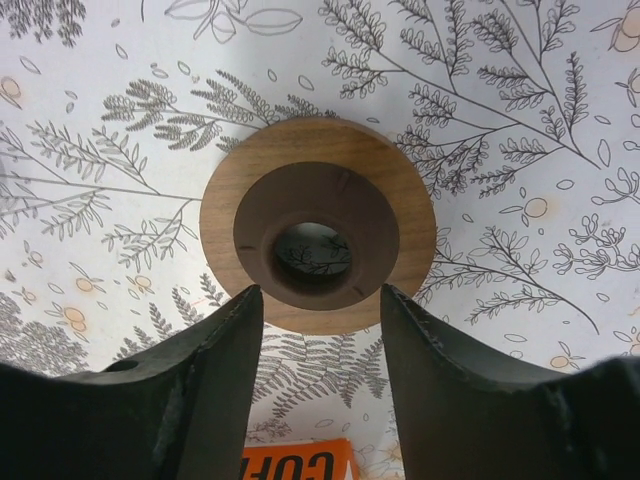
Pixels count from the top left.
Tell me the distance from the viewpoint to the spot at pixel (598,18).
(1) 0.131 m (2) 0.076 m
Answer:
(1) 0.131 m
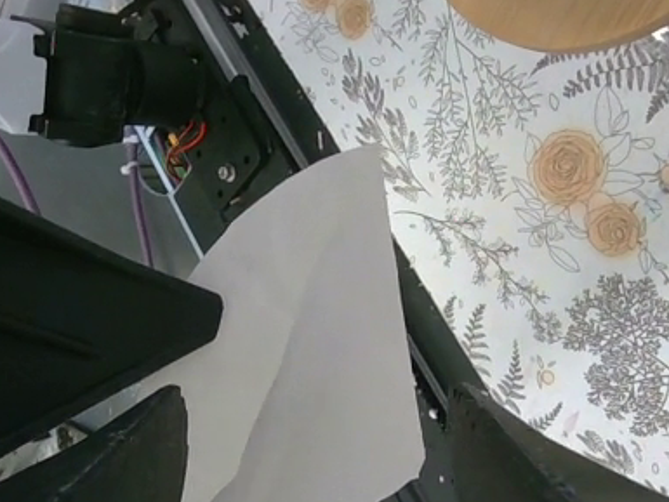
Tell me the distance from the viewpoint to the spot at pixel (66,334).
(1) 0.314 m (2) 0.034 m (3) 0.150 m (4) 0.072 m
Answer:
(3) 0.150 m
